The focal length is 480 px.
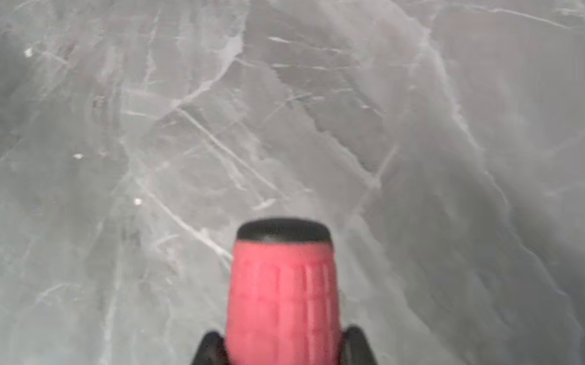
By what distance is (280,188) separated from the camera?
0.229 metres

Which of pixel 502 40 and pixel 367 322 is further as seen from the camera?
pixel 502 40

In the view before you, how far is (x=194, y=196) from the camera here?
0.750ft

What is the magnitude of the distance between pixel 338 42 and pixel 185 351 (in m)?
0.156

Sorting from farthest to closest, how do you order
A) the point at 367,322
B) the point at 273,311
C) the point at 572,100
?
the point at 572,100 > the point at 367,322 > the point at 273,311

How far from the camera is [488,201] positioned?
0.747 feet

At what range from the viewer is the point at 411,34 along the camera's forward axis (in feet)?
0.827

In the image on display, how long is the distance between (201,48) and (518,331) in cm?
19.0

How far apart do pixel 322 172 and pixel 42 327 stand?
0.137 meters

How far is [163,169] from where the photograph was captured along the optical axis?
232mm

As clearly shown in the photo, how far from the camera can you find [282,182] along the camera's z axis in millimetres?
230

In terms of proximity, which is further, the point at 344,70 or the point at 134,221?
the point at 344,70

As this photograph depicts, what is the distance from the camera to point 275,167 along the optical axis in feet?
0.762

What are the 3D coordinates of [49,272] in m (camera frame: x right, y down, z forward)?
(-0.108, 0.036, 0.219)

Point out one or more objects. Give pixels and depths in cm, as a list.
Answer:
- screwdriver (280, 298): 8.8 cm

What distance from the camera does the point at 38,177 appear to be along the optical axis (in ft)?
0.757

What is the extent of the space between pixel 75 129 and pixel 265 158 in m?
0.098

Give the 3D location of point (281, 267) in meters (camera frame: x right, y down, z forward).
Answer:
(-0.002, 0.013, 0.088)
